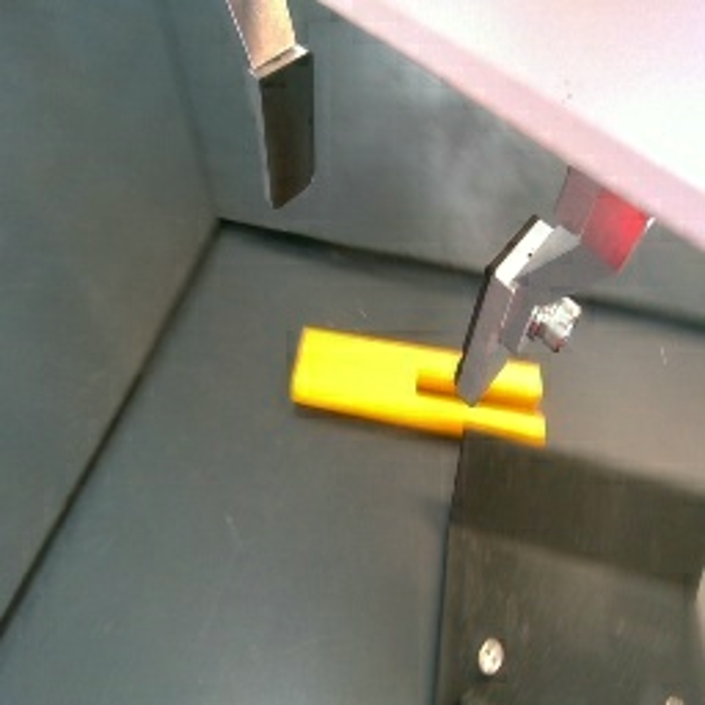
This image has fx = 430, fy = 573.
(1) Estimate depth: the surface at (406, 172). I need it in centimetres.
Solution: 32 centimetres
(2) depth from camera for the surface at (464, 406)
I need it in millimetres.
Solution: 254 millimetres
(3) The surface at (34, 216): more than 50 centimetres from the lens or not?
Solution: No
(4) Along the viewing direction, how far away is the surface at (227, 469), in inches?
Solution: 10 inches
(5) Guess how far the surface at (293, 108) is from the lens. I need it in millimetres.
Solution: 160 millimetres
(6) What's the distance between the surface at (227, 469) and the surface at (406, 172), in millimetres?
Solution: 202 millimetres
